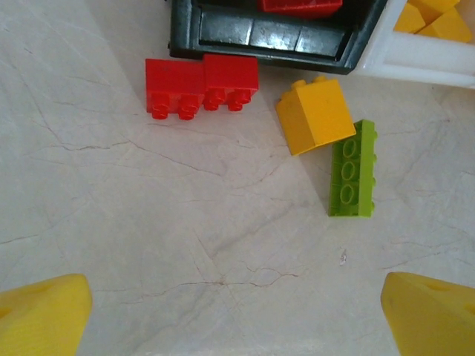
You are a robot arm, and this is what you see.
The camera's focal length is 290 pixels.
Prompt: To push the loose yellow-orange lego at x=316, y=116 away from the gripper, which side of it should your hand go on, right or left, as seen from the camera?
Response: Left.

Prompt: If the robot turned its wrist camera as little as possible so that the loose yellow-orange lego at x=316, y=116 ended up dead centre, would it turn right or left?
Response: Right.

